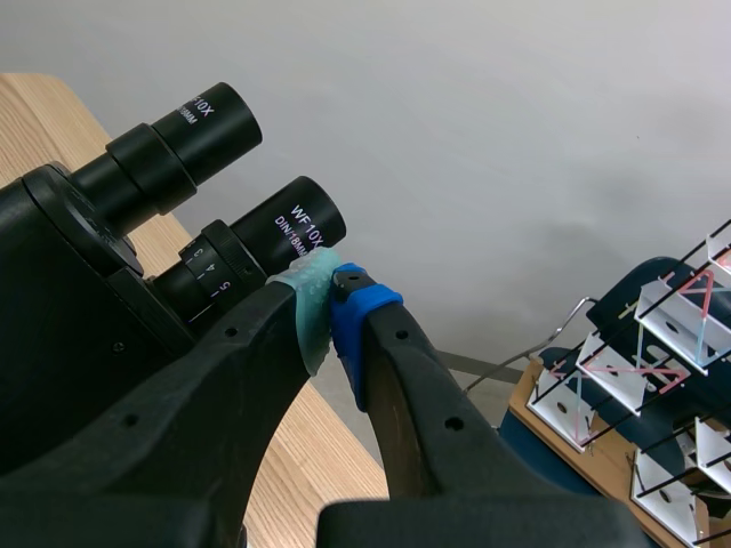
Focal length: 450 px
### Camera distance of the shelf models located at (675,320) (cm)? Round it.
approx. 95 cm

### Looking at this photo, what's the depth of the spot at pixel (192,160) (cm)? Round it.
approx. 18 cm

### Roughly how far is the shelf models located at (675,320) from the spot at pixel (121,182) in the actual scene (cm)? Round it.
approx. 109 cm

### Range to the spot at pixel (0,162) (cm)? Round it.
approx. 56 cm

